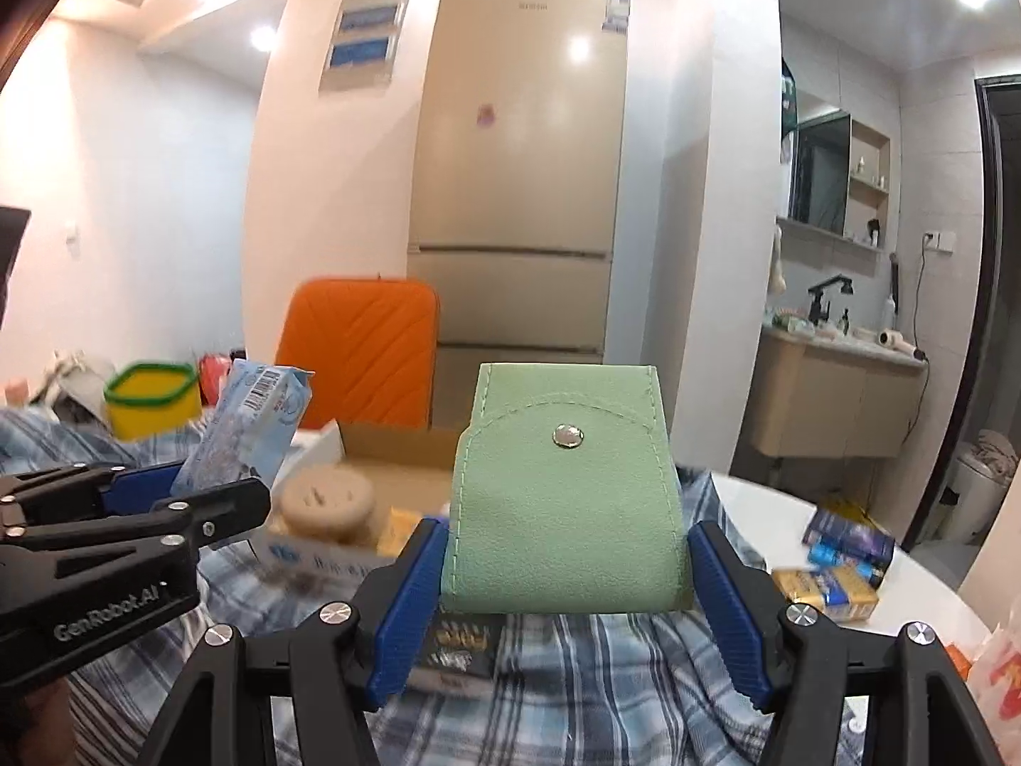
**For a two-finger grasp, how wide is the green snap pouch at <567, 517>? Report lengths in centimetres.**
About 6.8 cm.

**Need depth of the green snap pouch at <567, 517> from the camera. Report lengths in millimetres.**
122 mm from the camera.

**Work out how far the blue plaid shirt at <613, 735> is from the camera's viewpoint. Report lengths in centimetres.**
The camera is 18.2 cm from the blue plaid shirt at <613, 735>.

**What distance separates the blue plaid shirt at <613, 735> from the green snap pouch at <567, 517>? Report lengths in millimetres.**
It comes to 155 mm.

